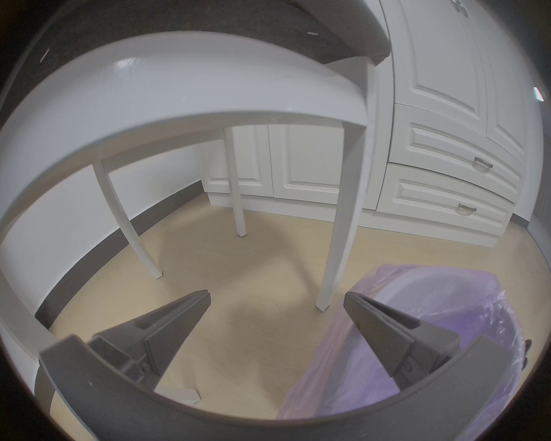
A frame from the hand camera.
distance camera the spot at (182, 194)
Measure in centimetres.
81.7
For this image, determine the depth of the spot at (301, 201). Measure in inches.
23.2
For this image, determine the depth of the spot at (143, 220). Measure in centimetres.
60.1
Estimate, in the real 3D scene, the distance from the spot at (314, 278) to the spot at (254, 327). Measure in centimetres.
19.3
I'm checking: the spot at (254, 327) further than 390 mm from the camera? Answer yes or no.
No.
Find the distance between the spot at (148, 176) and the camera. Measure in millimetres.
595
